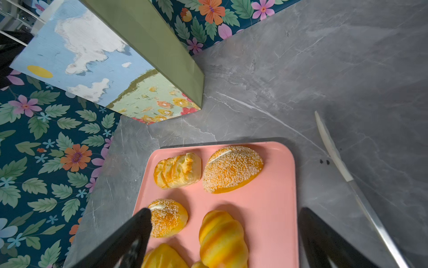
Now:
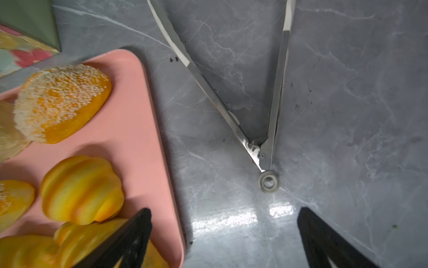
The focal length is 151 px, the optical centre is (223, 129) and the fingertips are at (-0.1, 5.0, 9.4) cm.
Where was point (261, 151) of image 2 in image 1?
out of view
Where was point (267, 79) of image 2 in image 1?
out of view
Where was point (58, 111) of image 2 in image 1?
[230, 181]
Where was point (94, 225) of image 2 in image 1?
out of view
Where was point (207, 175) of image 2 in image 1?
out of view
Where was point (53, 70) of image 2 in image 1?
[233, 150]
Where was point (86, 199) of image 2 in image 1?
[228, 261]
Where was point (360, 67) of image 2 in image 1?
out of view
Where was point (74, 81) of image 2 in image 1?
[245, 162]
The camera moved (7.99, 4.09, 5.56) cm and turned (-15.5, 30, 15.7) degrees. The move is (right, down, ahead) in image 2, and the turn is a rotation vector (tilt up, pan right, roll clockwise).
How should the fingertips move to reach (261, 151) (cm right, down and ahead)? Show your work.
Same point in image 1: out of view, so can't triangulate
Depth by eye ~ 16.3 cm
Right of the camera = (x - centre x) * depth / focal length = (261 - 223) * 16.3 / 151 = 4.1 cm
Down from the camera = (y - centre y) * depth / focal length = (151 - 129) * 16.3 / 151 = 2.4 cm
From the fingertips = (right, down, depth) - fingertips = (4.1, 2.4, 16.3) - (-0.1, 5.0, 9.4) = (4.2, -2.6, 6.9) cm
Would closing now pinch that exact spot? no
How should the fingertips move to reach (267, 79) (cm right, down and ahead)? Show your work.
Same point in image 1: out of view, so can't triangulate
Depth by eye ~ 18.0 cm
Right of the camera ~ 5.2 cm
Down from the camera ~ -5.6 cm
From the fingertips = (right, down, depth) - fingertips = (5.2, -5.6, 18.0) - (-0.1, 5.0, 9.4) = (5.3, -10.6, 8.6) cm
Would closing now pinch that exact spot? no
